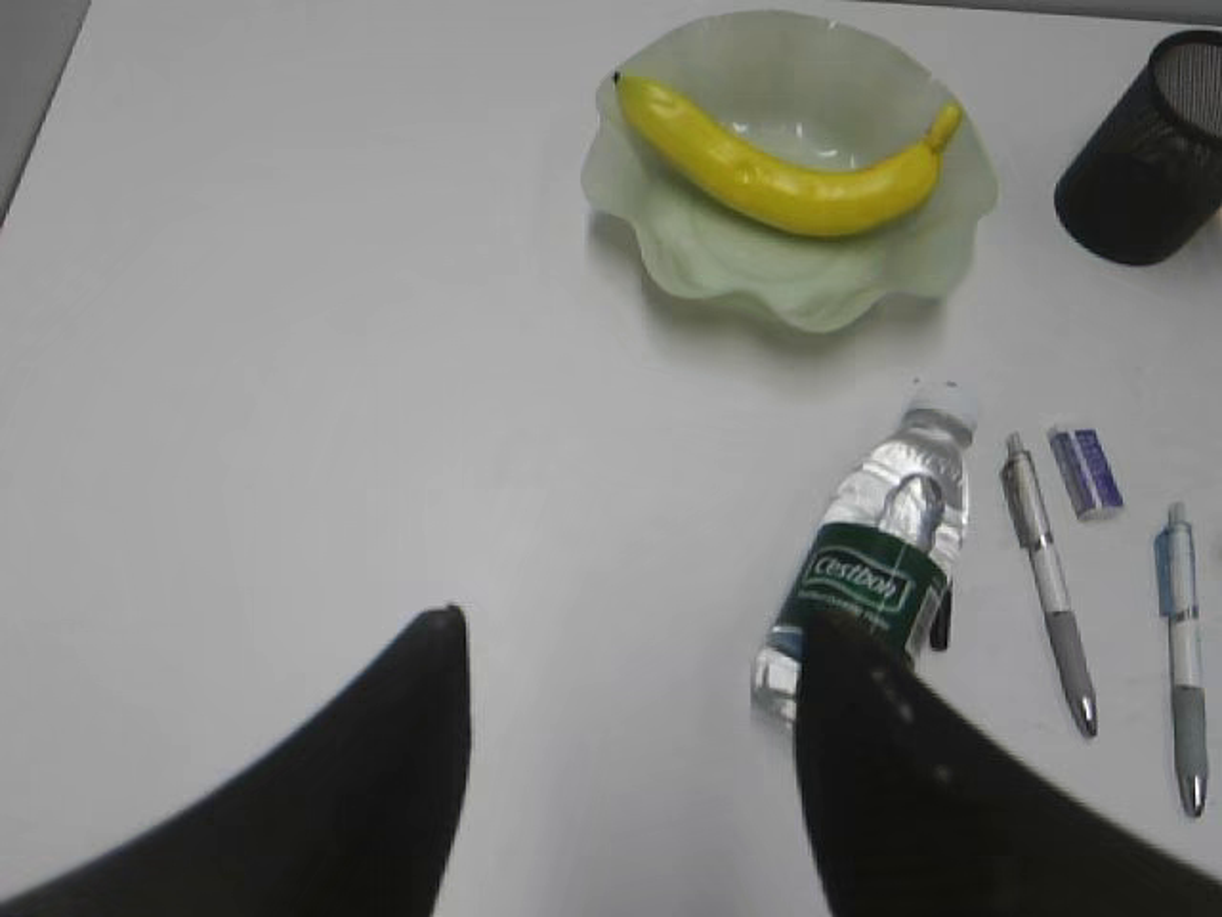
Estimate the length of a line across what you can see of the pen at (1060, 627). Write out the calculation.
Actual size ≈ 14.3 cm
Endpoints: (1007, 440), (1091, 733)
Size in the image = √((1091 − 1007)² + (733 − 440)²) = 305 px
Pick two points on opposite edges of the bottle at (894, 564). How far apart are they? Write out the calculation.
Actual size ≈ 5.9 cm
Endpoints: (818, 528), (947, 590)
Size in the image = √((947 − 818)² + (590 − 528)²) = 143 px
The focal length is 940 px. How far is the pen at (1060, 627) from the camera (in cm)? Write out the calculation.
Depth = focal length × actual size / size in the image = 940 × 14.3 / 305 = 44.1 cm
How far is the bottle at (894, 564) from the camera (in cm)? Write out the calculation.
Depth = focal length × actual size / size in the image = 940 × 5.9 / 143 = 38.8 cm
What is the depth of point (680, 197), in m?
0.538
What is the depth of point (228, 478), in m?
0.448
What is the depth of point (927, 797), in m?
0.077
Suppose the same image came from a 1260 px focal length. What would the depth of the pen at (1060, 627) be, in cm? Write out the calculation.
Depth = focal length × actual size / size in the image = 1260 × 14.3 / 305 = 59.1 cm
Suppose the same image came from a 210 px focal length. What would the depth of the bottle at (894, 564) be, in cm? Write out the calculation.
Depth = focal length × actual size / size in the image = 210 × 5.9 / 143 = 8.7 cm
